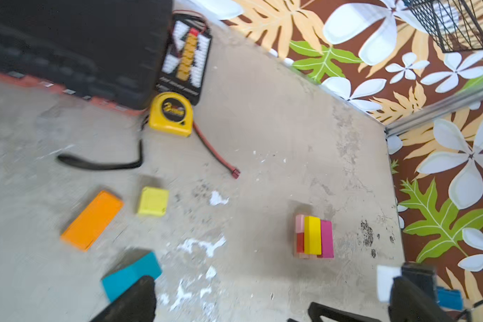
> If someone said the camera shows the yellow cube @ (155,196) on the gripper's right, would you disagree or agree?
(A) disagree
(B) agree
A
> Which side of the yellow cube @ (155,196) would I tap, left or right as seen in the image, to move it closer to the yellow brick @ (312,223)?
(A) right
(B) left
B
